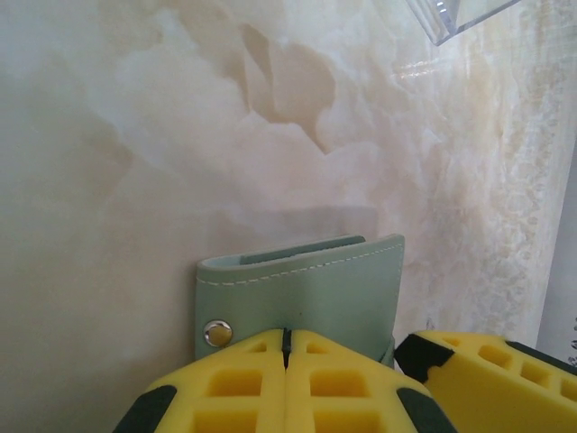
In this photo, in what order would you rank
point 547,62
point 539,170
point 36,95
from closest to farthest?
point 36,95, point 547,62, point 539,170

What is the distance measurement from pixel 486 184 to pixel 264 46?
0.699 ft

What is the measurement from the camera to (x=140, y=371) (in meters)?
0.08

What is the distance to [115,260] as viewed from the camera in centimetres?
7.3

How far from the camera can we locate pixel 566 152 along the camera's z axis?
19.27 inches

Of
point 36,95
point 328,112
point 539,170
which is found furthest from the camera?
point 539,170

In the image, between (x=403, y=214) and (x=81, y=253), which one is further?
(x=403, y=214)

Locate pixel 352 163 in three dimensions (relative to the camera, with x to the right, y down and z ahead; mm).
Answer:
(25, -20, 129)

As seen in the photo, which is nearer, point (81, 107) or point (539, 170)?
point (81, 107)

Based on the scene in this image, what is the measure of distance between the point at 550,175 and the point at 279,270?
1.553 ft

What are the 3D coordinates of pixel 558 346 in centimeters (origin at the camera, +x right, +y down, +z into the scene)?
(40.8, 18.8, 51.8)

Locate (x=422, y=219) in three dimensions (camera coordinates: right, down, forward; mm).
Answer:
(70, 0, 177)

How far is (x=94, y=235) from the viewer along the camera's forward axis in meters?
0.07

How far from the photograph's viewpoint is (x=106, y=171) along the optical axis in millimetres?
70

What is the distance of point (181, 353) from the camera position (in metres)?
0.09

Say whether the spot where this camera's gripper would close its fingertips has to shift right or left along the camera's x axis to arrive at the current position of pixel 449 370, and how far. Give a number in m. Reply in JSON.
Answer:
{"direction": "right", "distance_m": 0.057}

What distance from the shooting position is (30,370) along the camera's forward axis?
65 millimetres

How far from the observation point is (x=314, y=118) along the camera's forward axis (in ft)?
0.36

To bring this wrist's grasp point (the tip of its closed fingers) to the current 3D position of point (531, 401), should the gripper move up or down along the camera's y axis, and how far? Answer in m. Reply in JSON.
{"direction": "down", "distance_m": 0.021}

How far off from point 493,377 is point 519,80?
0.26 m

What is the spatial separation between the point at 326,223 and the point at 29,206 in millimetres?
85

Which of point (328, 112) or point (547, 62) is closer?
point (328, 112)

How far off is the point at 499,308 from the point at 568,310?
1.027ft

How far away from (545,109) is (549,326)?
1.151 ft

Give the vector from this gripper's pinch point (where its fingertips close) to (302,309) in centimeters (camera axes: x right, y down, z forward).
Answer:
(0.5, -1.0, 0.2)

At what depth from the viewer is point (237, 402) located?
59mm

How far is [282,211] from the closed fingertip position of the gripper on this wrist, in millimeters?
39
